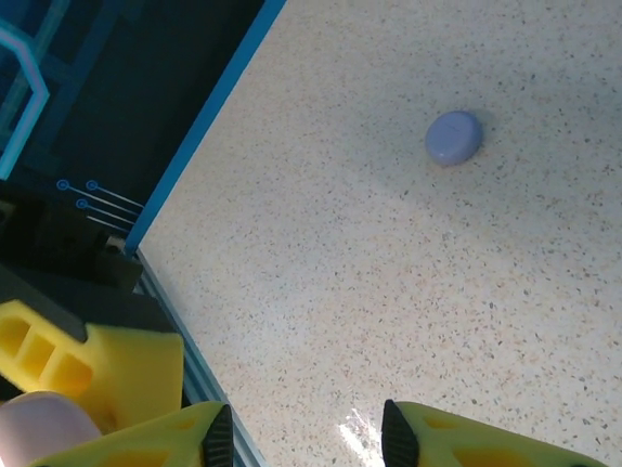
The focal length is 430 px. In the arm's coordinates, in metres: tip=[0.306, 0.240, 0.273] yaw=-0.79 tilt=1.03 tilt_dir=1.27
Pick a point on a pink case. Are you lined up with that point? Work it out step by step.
Pink case: pixel (27, 435)
Spot straight below the gripper: (545, 432)
Gap right in the picture ~ -0.041 m
Gap up in the picture ~ -0.003 m
Picture right, in the arm's axes = (cos(yaw), sin(yaw)) = (cos(-0.79), sin(-0.79)) = (0.704, -0.710)
Picture up, in the arm's axes = (-sin(yaw), cos(yaw)) = (0.710, 0.704)
Move = gap right * picture right + gap up * picture up = -0.041 * (0.704, -0.710) + (-0.003) * (0.710, 0.704) = (-0.031, 0.027) m
Target = tip + move = (0.306, 0.240) + (-0.031, 0.027) = (0.275, 0.267) m
Length of the move = sqrt((-0.031)**2 + 0.027**2) = 0.041 m
Lined up (within 0.02 m)? 0.041 >= 0.02, so no
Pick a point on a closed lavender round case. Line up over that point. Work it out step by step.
Closed lavender round case: pixel (453, 137)
Spot straight below the gripper: (545, 432)
Gap right in the picture ~ -0.019 m
Gap up in the picture ~ 0.241 m
Picture right, in the arm's axes = (cos(yaw), sin(yaw)) = (cos(-0.79), sin(-0.79)) = (0.704, -0.710)
Picture up, in the arm's axes = (-sin(yaw), cos(yaw)) = (0.710, 0.704)
Move = gap right * picture right + gap up * picture up = -0.019 * (0.704, -0.710) + 0.241 * (0.710, 0.704) = (0.158, 0.183) m
Target = tip + move = (0.306, 0.240) + (0.158, 0.183) = (0.464, 0.423) m
Length of the move = sqrt(0.158**2 + 0.183**2) = 0.242 m
Lined up before moving (within 0.02 m)? 0.242 >= 0.02, so no
